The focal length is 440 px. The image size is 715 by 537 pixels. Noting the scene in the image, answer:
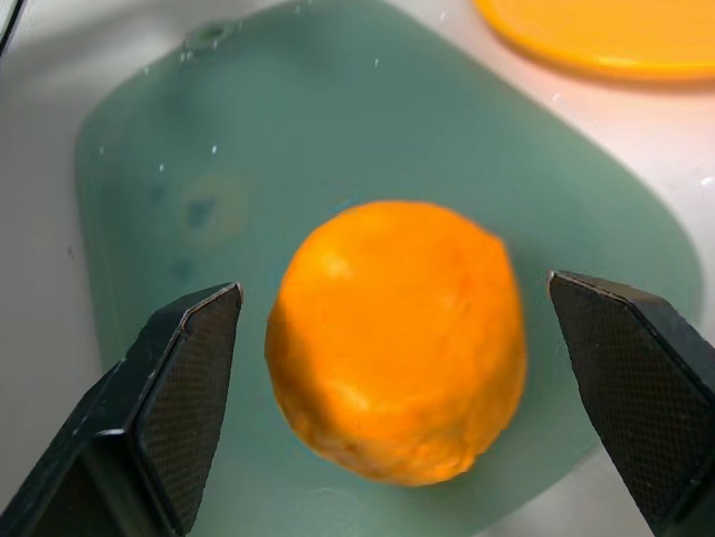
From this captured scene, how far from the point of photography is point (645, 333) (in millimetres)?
69

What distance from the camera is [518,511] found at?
10.6cm

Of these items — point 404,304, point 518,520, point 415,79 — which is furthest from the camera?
point 415,79

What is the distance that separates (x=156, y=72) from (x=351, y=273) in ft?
0.884

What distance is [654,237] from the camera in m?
0.152

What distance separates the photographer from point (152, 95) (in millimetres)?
273

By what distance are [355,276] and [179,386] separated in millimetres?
38

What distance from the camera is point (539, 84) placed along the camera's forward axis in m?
0.209

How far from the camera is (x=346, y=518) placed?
105 millimetres

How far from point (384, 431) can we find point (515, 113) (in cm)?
17.2

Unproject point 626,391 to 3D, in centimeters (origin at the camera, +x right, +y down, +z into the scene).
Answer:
(4.6, 2.0, 7.3)

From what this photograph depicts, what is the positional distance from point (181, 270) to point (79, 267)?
0.186ft

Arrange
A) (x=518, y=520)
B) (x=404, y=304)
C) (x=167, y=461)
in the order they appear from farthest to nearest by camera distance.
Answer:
(x=518, y=520), (x=404, y=304), (x=167, y=461)

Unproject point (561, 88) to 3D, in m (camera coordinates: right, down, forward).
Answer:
(0.098, -0.084, 0.204)

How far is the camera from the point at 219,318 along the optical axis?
3.28 inches

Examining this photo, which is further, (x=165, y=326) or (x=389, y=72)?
(x=389, y=72)

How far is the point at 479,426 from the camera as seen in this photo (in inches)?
3.47

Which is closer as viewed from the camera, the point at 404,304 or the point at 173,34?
the point at 404,304

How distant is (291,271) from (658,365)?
6.9 cm

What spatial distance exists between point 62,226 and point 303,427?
0.669 feet

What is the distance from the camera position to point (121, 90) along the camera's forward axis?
0.933 feet

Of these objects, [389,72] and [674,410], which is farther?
[389,72]

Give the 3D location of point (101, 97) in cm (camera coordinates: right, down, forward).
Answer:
(-16.6, -11.3, 28.9)
